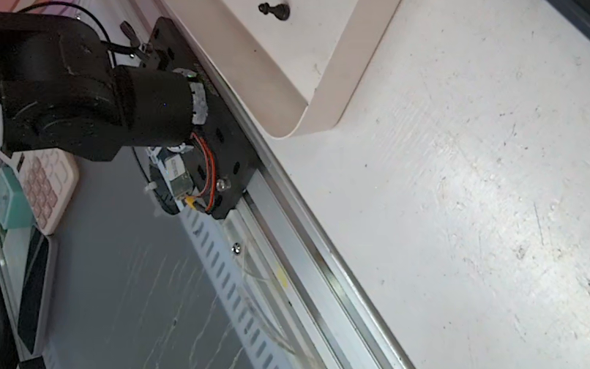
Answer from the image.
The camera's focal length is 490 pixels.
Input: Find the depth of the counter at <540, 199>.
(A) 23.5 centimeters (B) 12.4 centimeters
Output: A
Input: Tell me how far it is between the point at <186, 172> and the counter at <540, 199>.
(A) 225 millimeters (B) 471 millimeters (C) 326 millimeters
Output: C
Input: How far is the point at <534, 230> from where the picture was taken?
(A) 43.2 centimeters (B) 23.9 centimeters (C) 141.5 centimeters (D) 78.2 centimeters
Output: B
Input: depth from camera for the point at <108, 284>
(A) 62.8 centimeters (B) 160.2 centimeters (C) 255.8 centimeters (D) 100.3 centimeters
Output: A
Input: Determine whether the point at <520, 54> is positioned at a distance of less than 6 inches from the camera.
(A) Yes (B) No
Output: B
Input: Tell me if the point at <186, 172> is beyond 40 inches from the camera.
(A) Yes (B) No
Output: B
